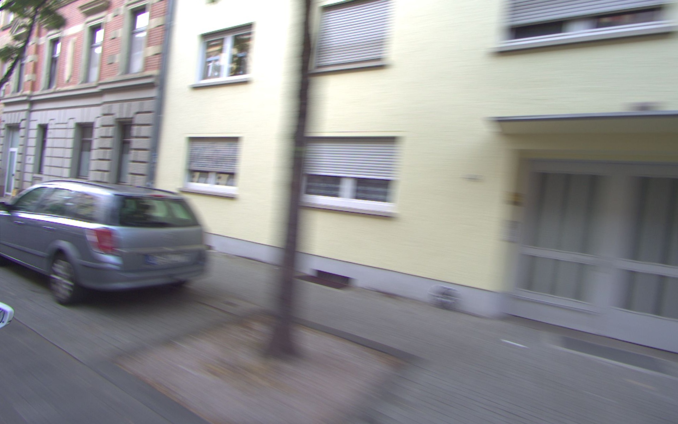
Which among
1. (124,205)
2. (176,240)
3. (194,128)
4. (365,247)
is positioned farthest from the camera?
(194,128)

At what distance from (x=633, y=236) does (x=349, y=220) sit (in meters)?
4.58

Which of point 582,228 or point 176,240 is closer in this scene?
point 176,240

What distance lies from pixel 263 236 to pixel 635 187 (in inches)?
274

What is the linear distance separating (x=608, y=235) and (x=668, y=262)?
2.52ft

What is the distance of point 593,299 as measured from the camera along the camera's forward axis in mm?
5349

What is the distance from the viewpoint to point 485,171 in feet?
19.0

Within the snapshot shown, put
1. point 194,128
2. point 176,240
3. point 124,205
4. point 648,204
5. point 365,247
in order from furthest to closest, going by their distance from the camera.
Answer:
point 194,128 > point 365,247 > point 648,204 > point 176,240 > point 124,205

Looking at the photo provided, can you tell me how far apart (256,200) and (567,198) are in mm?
6320

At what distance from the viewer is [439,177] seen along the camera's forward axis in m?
6.19

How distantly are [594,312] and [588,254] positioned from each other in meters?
0.85

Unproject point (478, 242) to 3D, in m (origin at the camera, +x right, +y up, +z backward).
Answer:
(2.30, -0.34, -5.81)

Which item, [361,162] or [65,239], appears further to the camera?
[361,162]

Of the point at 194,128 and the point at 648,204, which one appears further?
the point at 194,128

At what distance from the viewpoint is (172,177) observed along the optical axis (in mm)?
10110

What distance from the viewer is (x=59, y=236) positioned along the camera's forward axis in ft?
13.9

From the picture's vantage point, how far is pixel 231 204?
884 cm

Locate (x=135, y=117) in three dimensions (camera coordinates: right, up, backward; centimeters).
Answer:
(-641, 313, -1089)

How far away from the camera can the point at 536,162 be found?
5.79 metres

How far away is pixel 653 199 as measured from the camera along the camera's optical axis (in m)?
5.04

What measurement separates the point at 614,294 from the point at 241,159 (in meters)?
7.90

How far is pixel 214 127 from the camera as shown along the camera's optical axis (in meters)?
9.30

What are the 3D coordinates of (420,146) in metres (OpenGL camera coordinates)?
(1.45, 1.31, -6.36)
